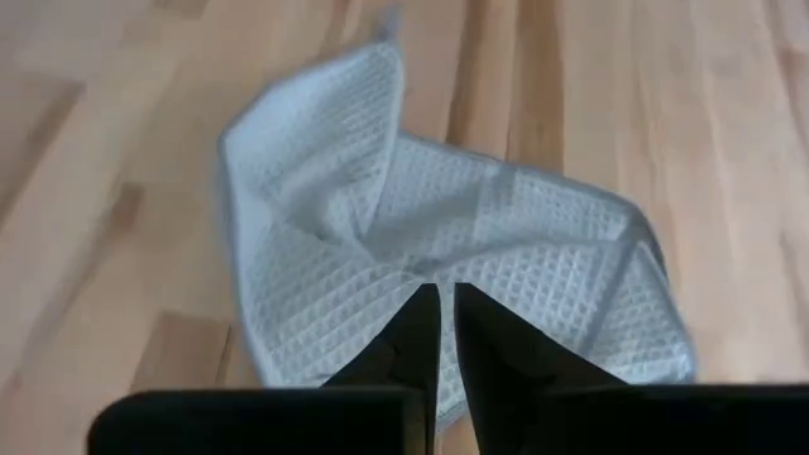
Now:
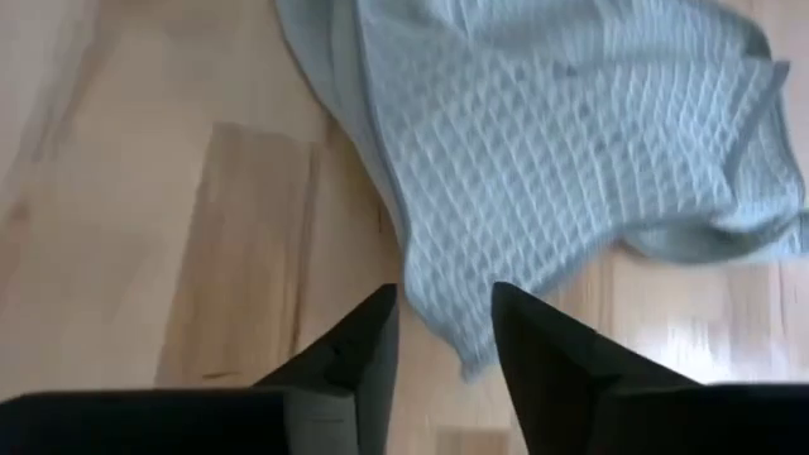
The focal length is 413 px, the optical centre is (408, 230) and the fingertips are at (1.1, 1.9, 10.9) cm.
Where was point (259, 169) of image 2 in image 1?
[187, 345]
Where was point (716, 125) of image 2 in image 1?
[573, 300]
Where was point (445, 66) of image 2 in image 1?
[317, 273]
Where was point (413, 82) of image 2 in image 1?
[296, 283]
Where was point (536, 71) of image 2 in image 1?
[387, 274]
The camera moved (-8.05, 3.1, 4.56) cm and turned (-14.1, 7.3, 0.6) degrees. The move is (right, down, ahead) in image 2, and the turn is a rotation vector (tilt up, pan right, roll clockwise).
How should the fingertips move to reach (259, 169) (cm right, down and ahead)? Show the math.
Match in image 1: (187, 345)
Lens distortion: small
Corrected for the turn = (187, 345) rotated by (14.1, -7.3, -0.6) degrees = (125, 248)
Parallax in x = 125 - 259 = -134 px
Pixels from centre = 125 - 408 = -283 px
Depth = (focal length * move right - pixels from centre * move ahead) / parallax = (413 * (-8.05) - (-283) * 4.56) / (-134) = (-3324.65 - (-1290.48)) / (-134) = -2034.17 / (-134) = 15.2 cm
Right of the camera = (x - centre x) * depth / focal length = (259 - 408) * 15.2 / 413 = -5.5 cm
Down from the camera = (y - centre y) * depth / focal length = (169 - 230) * 15.2 / 413 = -2.2 cm
From the fingertips = (right, down, depth) - fingertips = (-5.5, -2.2, 15.2) - (1.1, 1.9, 10.9) = (-6.6, -4.1, 4.3) cm
Would the fingertips close on that exact spot? no
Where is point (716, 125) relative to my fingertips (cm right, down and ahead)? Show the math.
Match in image 1: (573, 300)
Lens distortion: small
Corrected for the turn = (573, 300) rotated by (14.1, -7.3, -0.6) degrees = (513, 195)
Parallax in x = 513 - 716 = -203 px
Pixels from centre = 513 - 408 = 105 px
Depth = (focal length * move right - pixels from centre * move ahead) / parallax = (413 * (-8.05) - 105 * 4.56) / (-203) = (-3324.65 - 478.8) / (-203) = -3803.45 / (-203) = 18.7 cm
Right of the camera ≈ 14.1 cm
Down from the camera ≈ -4.8 cm
From the fingertips = (right, down, depth) - fingertips = (14.1, -4.8, 18.7) - (1.1, 1.9, 10.9) = (13.0, -6.7, 7.8) cm
Would the fingertips close on that exact spot? no
